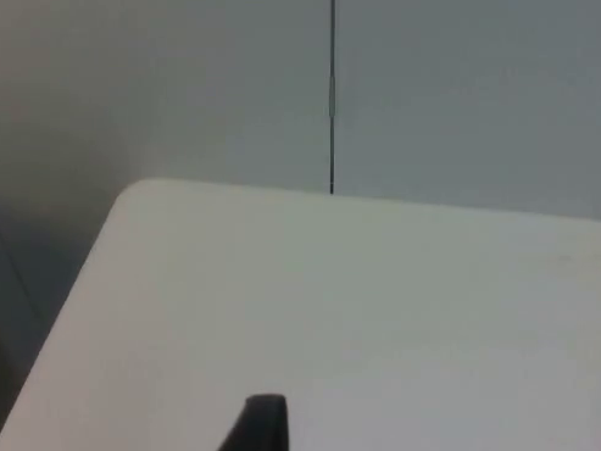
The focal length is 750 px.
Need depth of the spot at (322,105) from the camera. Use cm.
I'd estimate 69.0 cm.
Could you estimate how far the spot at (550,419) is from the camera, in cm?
Around 57.9 cm.
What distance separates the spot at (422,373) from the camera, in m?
The spot at (422,373) sits about 0.609 m away.
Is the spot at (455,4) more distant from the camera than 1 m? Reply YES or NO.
NO
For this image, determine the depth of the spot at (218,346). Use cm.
The camera is 62.8 cm from the spot at (218,346).
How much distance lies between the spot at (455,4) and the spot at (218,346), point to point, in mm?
About 339 mm, straight-line.
